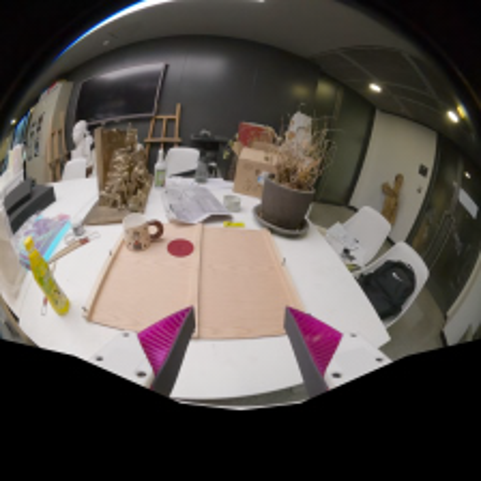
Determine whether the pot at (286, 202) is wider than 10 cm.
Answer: yep
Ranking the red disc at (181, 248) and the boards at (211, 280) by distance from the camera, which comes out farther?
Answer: the red disc
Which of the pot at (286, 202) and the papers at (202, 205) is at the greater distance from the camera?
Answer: the papers
